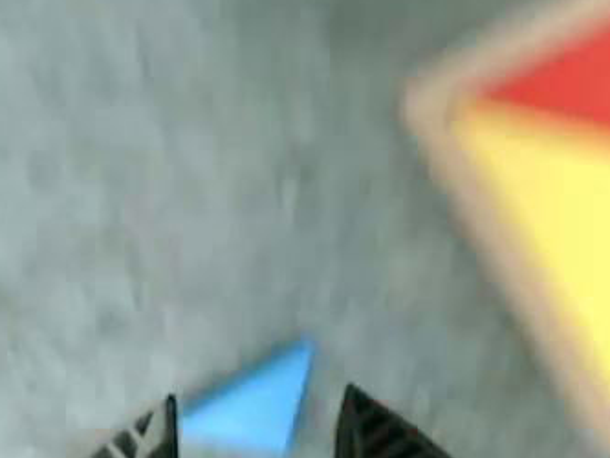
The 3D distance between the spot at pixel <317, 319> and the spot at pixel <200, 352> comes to 0.036 m.
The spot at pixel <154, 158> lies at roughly 0.237 m from the camera.
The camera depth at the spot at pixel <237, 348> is 0.238 m.
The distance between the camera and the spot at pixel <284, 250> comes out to 0.238 m.
